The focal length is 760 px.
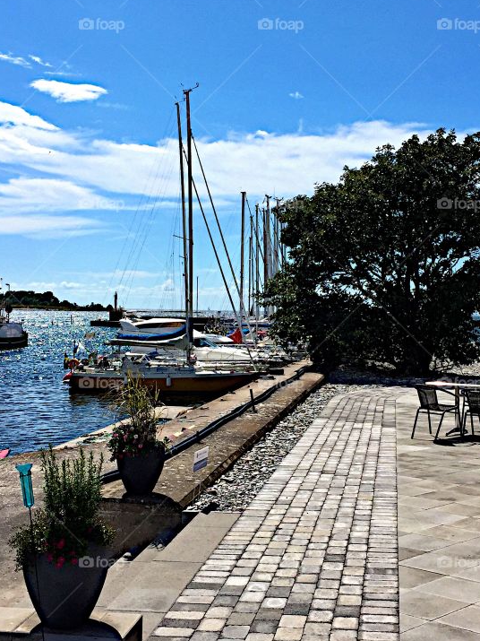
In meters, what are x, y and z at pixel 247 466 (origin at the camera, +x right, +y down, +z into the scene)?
(0.11, 2.05, 10.63)

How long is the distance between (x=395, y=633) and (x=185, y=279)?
25.9 meters

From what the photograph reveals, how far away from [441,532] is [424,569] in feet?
3.72

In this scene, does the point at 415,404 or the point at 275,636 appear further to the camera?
the point at 415,404

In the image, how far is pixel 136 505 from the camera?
7.41 m

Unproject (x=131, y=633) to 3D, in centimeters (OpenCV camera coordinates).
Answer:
(-65, 187, 452)

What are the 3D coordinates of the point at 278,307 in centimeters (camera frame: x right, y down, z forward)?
(156, -50, 3080)

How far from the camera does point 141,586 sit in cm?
583

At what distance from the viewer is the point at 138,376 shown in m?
7.99

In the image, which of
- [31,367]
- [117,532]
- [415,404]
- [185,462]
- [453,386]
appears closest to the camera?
[117,532]

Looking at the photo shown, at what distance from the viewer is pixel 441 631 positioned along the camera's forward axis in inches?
190

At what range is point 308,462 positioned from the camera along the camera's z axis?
10955 millimetres

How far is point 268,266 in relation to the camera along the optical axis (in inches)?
2249

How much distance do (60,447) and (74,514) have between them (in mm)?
8664

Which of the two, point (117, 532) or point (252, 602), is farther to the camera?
point (117, 532)

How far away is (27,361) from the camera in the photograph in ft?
225

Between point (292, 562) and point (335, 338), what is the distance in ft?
72.1

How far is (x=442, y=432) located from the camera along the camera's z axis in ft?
43.9

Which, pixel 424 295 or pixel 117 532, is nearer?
pixel 117 532

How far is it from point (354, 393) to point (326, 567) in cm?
1544

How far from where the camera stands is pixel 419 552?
6.51m

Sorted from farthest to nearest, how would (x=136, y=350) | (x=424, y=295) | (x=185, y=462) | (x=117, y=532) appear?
(x=136, y=350), (x=424, y=295), (x=185, y=462), (x=117, y=532)

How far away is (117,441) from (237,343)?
32.7 meters
